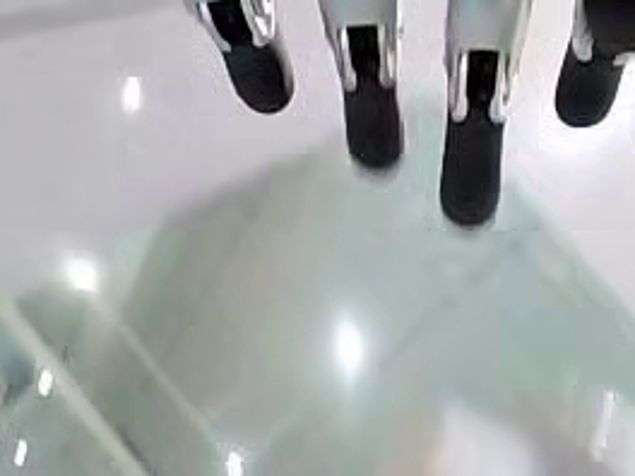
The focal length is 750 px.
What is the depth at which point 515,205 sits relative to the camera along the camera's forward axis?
774 mm

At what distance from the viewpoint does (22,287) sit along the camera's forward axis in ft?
1.851

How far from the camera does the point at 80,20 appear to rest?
2.268 feet

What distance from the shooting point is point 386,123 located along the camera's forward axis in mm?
160

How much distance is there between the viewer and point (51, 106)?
0.638 metres

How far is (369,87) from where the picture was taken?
15.3 cm

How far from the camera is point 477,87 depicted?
0.153 m
